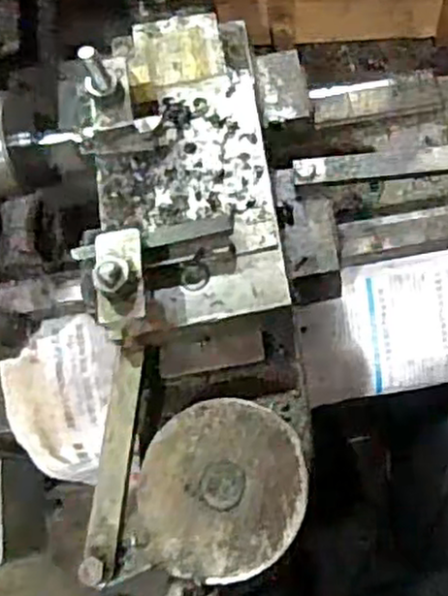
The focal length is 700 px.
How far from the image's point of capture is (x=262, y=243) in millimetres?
439

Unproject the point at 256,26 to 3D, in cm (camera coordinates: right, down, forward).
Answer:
(3.2, -26.8, 67.1)

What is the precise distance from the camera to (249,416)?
17.11 inches

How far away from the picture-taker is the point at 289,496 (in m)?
0.418

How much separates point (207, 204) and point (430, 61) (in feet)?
1.248

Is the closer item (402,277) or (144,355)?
(144,355)

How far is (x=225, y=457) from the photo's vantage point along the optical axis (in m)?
0.432

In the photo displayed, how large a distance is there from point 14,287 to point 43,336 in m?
0.100

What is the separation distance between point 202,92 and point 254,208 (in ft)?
0.327

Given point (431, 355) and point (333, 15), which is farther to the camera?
point (333, 15)

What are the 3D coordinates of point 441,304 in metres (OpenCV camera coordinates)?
(0.184, 0.006, 0.579)

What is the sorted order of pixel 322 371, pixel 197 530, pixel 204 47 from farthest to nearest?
pixel 322 371, pixel 204 47, pixel 197 530

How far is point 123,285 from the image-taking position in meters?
0.400

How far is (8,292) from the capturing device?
53.5cm

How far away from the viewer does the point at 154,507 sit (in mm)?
431

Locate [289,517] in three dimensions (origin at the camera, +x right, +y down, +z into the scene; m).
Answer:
(0.039, 0.125, 0.415)

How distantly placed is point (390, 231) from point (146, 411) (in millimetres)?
213

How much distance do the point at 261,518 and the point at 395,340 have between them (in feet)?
0.744

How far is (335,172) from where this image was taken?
50.0cm

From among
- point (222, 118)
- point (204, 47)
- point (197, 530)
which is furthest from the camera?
point (204, 47)

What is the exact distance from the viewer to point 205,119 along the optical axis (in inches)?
18.77

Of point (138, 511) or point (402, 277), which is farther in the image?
point (402, 277)

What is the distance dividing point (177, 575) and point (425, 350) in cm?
27.8
